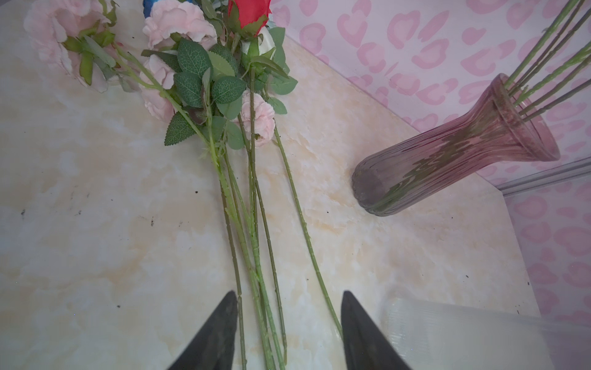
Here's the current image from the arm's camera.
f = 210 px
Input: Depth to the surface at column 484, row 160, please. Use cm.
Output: 23.5 cm.
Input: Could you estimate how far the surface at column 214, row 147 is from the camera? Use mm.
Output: 221 mm.
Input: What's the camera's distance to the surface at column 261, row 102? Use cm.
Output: 28.3 cm.
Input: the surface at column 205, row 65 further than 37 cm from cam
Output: No.
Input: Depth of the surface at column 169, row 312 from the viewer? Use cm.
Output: 19.8 cm.
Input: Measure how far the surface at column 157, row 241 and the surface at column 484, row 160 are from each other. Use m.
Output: 0.367 m.
